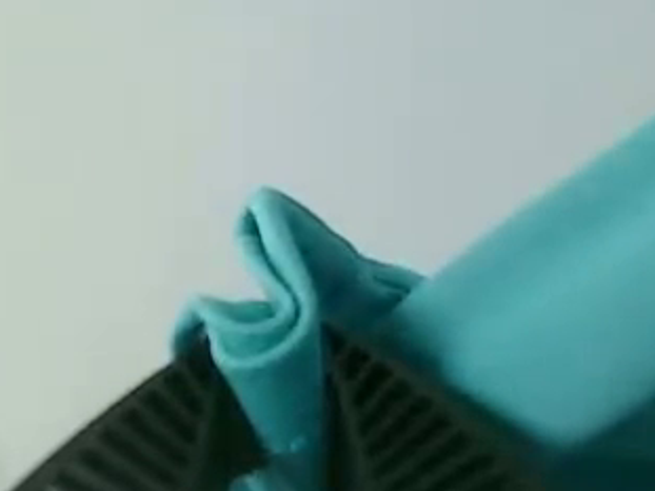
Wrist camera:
The image puts the spot at column 618, row 47 at a depth of 54.1 cm.
The spot at column 445, row 178 has a depth from the camera of 55.4 cm.
The distance from the camera to the spot at column 285, row 36 is 52.4 cm.
Comparing the spot at column 32, row 321 with the spot at column 340, row 376, the nearer to the camera is the spot at column 340, row 376.
Looking through the camera, the spot at column 618, row 5 is about 53.4 cm away.
The spot at column 60, row 287 is at a depth of 55.2 cm.
